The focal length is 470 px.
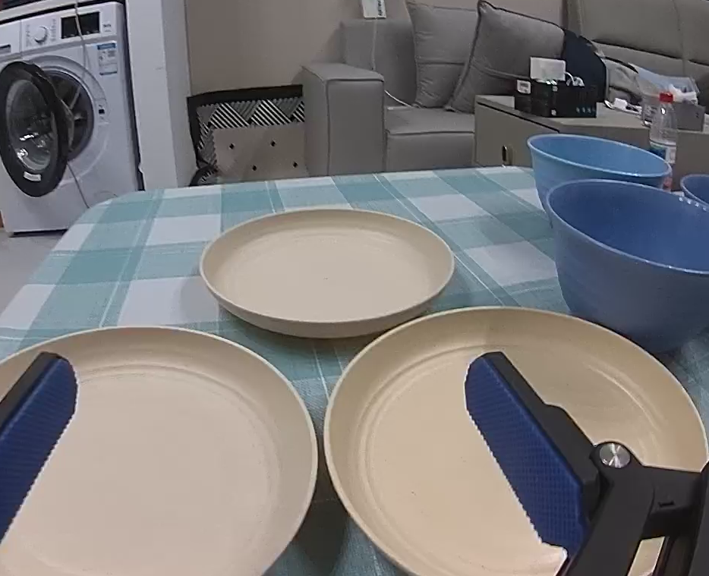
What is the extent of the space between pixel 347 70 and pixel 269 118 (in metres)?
0.651

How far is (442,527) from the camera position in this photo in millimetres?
179

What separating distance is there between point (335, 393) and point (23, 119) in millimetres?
1665

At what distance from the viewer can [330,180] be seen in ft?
2.038

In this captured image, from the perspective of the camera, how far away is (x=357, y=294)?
1.188 ft

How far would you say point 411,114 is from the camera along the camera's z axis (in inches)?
65.02

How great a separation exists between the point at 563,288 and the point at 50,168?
1478mm

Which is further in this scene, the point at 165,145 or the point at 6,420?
the point at 165,145

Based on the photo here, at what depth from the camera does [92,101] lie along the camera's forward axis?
1.320 metres

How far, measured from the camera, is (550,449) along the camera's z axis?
0.266ft

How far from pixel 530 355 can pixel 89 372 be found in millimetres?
271

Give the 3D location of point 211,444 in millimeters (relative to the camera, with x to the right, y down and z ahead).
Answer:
(-70, 83, 223)

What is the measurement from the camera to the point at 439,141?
1417mm

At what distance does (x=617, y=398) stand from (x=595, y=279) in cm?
7.2

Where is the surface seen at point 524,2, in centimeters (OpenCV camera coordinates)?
(94.9, -139.6, 195.7)

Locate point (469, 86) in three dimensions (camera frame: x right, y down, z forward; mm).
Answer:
(471, -754, 1652)

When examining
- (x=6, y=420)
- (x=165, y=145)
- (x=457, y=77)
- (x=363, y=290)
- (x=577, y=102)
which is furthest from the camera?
(x=457, y=77)

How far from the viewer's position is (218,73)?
74.26 inches

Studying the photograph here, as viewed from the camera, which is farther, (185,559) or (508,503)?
(508,503)

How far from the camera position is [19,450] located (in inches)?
2.82

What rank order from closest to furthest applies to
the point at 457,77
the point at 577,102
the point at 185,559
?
the point at 185,559 < the point at 577,102 < the point at 457,77

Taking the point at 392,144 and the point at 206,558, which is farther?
the point at 392,144

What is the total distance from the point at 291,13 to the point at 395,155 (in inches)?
38.14
